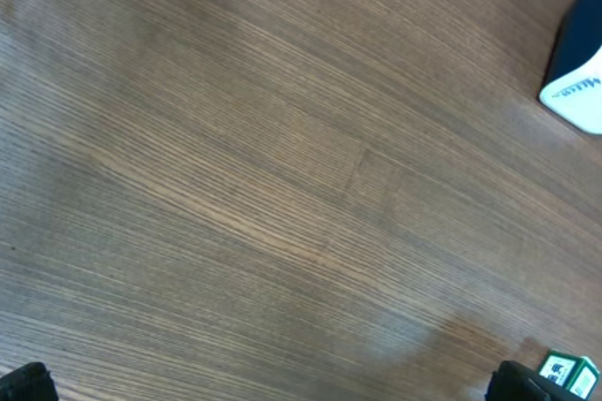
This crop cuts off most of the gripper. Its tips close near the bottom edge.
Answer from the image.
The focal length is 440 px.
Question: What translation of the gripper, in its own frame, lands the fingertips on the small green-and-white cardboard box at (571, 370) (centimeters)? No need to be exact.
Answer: Right 24 cm, then down 18 cm, then forward 19 cm

